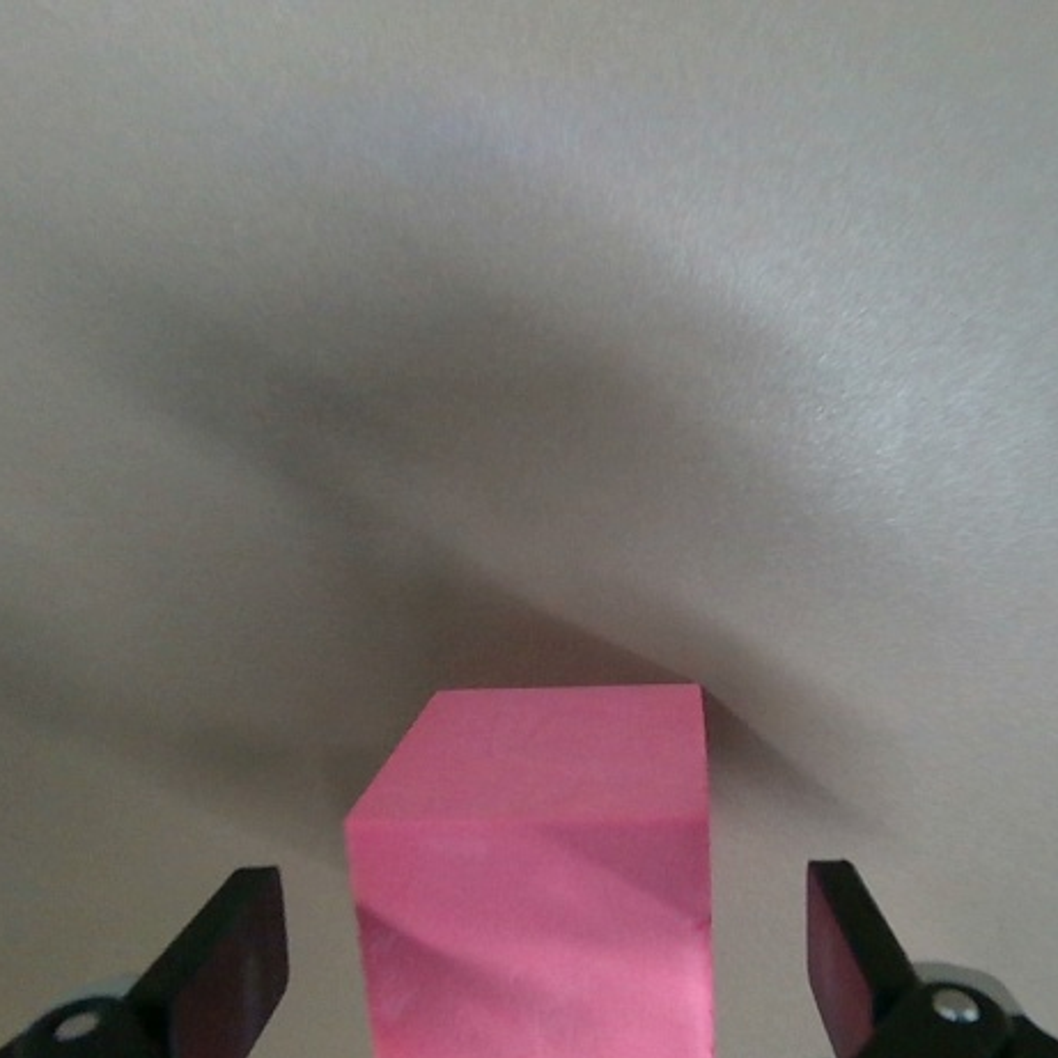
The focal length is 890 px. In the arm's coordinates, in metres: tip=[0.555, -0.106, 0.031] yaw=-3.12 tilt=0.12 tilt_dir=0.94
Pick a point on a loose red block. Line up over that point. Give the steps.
Loose red block: pixel (538, 898)
Where the gripper would land: (548, 877)
Gap right in the picture ~ 0.001 m
Gap up in the picture ~ 0.010 m (measured in the arm's xy plane; from this camera angle, the point appears below the landing spot)
Picture right, in the arm's axes = (cos(yaw), sin(yaw)) = (cos(-3.12), sin(-3.12)) = (-1.000, -0.022)
Picture up, in the arm's axes = (-sin(yaw), cos(yaw)) = (0.022, -1.000)
Move = gap right * picture right + gap up * picture up = 0.001 * (-1.000, -0.022) + 0.010 * (0.022, -1.000) = (-0.001, -0.010) m
New position = tip + move = (0.555, -0.106) + (-0.001, -0.010) = (0.554, -0.116) m
Distance to move = sqrt((-0.001)**2 + (-0.010)**2) = 0.010 m
Lined up before the move (within 0.02 m)? 0.010 < 0.02, so yes
